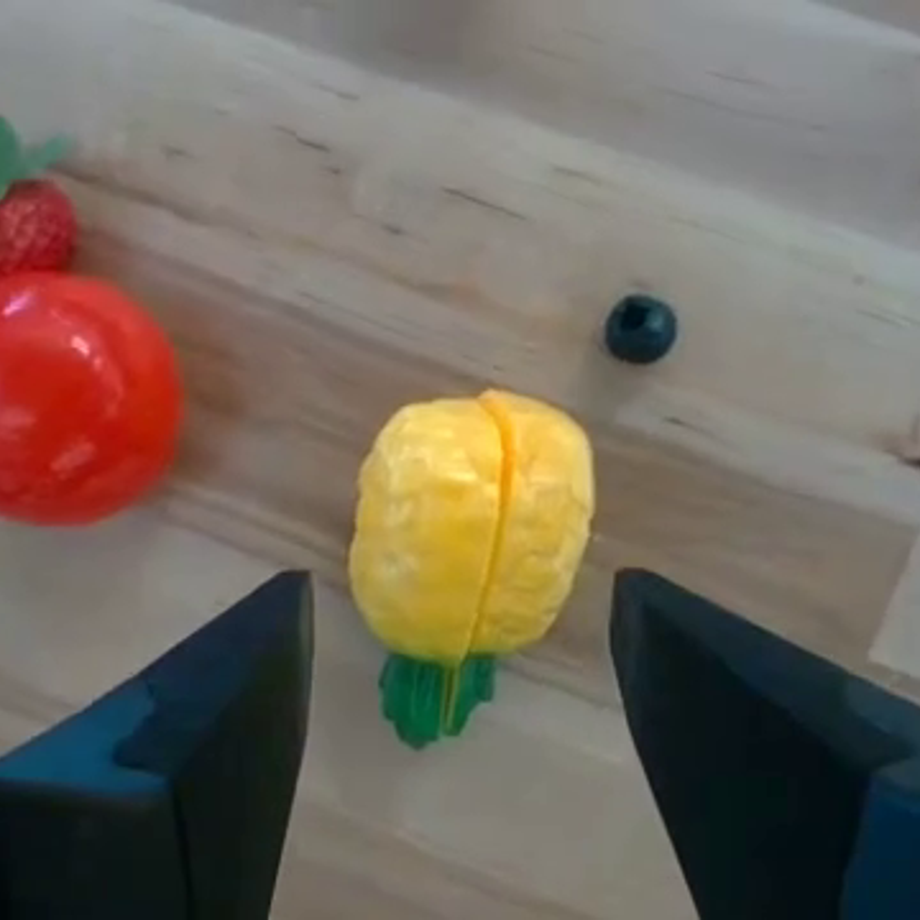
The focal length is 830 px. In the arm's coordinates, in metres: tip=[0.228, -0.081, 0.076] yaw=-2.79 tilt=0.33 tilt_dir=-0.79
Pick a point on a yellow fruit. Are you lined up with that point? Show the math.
Yellow fruit: pixel (474, 527)
Going straight down, the gripper lands at: (486, 545)
Gap right in the picture ≈ -0.003 m
Gap up in the picture ≈ 0.004 m
Picture right, in the arm's axes = (cos(yaw), sin(yaw)) = (cos(-2.79), sin(-2.79)) = (-0.939, -0.344)
Picture up, in the arm's axes = (-sin(yaw), cos(yaw)) = (0.344, -0.939)
Move = gap right · picture right + gap up · picture up = -0.003 · (-0.939, -0.344) + 0.004 · (0.344, -0.939) = (0.004, -0.003) m
New position = tip + move = (0.228, -0.081) + (0.004, -0.003) = (0.232, -0.084) m
Length of the move = √(0.004² + (-0.003)²) = 0.005 m
Lined up (within 0.02 m)? 0.005 < 0.02, so yes
